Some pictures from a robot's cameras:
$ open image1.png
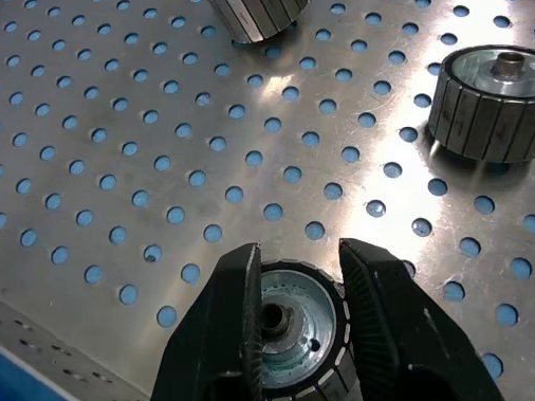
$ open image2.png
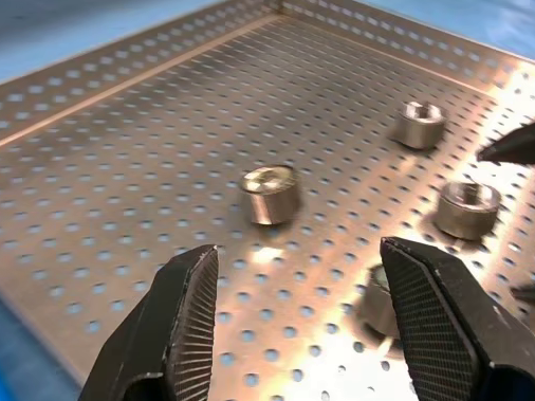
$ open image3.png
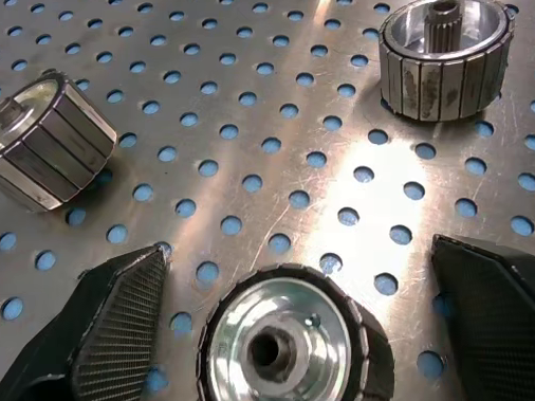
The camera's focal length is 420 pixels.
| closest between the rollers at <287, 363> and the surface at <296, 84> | rollers at <287, 363> |
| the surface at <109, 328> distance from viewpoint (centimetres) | 7.3 |
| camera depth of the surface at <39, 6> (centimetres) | 19.3 |
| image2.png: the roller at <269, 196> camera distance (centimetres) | 24.0 |
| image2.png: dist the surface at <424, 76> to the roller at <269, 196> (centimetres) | 23.9 |
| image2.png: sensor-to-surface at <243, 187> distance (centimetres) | 24.7 |
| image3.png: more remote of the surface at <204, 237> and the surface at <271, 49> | surface at <271, 49> |
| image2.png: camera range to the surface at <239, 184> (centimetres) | 27.4 |
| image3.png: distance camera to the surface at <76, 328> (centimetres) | 6.8 |
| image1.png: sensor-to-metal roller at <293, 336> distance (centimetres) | 9.9 |
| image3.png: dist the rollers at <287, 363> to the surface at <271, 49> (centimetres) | 11.5 |
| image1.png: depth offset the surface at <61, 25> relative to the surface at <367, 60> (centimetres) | 4.2 |
